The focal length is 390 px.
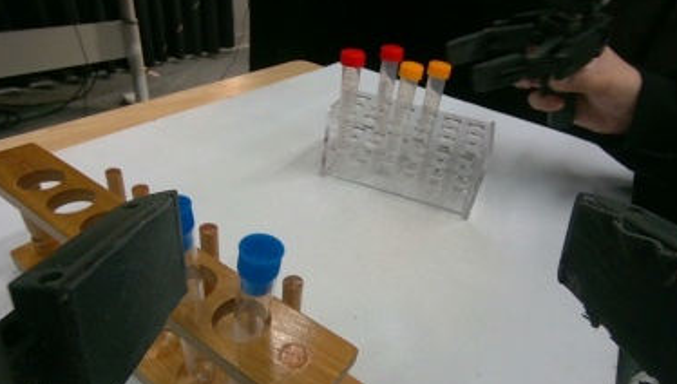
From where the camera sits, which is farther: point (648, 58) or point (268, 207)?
point (648, 58)

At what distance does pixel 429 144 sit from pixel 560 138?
332 millimetres

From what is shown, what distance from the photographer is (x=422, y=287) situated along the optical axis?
300 millimetres

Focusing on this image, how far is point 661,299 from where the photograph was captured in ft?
0.217

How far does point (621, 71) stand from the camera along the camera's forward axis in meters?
0.369

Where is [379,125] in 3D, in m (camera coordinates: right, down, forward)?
(0.038, -0.063, 0.373)

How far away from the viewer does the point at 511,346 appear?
0.870ft

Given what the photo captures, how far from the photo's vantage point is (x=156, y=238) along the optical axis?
0.242ft

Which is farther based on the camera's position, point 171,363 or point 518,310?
point 518,310

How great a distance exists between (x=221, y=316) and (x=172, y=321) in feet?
0.062

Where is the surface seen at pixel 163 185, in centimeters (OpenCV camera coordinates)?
(-16.3, -0.6, 36.3)

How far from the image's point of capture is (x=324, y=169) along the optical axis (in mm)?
408

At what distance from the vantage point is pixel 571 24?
35.0cm

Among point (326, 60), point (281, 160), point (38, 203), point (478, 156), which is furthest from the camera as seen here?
point (326, 60)

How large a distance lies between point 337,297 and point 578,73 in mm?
296

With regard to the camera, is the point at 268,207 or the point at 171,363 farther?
the point at 268,207

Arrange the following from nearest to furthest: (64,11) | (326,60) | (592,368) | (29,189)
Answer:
1. (29,189)
2. (592,368)
3. (326,60)
4. (64,11)

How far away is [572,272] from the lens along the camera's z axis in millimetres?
85

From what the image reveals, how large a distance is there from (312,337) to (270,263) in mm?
40

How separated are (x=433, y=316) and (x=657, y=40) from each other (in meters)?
1.181

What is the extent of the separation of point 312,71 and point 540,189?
41.9cm

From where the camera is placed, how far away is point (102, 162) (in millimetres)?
382

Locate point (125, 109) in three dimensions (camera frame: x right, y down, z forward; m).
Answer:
(-0.288, -0.112, 0.524)
